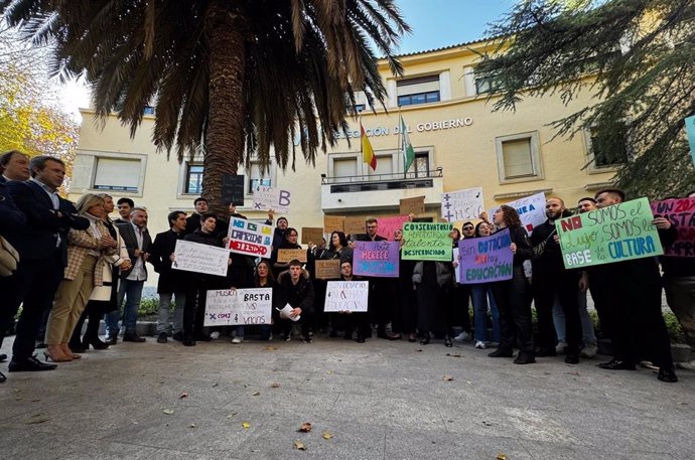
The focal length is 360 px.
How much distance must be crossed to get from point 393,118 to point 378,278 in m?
13.4

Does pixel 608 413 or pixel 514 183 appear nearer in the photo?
pixel 608 413

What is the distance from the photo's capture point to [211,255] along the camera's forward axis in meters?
5.47

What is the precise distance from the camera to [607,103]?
23.6 ft

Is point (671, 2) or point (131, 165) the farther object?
point (131, 165)

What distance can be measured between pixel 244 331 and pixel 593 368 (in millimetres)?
4921

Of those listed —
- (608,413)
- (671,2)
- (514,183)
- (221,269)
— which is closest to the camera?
(608,413)

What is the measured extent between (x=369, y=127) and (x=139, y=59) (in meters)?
11.6

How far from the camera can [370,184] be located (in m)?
16.4

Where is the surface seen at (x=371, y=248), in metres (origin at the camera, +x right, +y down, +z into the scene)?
(0.41, 0.32, 6.22)

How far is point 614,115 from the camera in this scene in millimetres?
7164

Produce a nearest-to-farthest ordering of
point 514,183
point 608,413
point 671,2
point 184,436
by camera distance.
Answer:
point 184,436, point 608,413, point 671,2, point 514,183

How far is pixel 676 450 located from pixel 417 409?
1511mm

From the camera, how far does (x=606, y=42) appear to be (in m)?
7.66

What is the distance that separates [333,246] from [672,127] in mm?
7368

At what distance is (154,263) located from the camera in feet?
18.1

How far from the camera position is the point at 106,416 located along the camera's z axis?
230 cm

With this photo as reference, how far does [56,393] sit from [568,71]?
10.3 meters

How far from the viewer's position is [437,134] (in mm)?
17250

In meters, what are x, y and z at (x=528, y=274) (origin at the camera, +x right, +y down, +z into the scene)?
(2.63, 0.65, 5.17)

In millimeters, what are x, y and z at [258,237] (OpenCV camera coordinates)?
(-1545, 122, 6152)

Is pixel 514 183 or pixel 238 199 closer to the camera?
pixel 238 199

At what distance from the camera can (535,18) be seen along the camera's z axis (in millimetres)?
7719
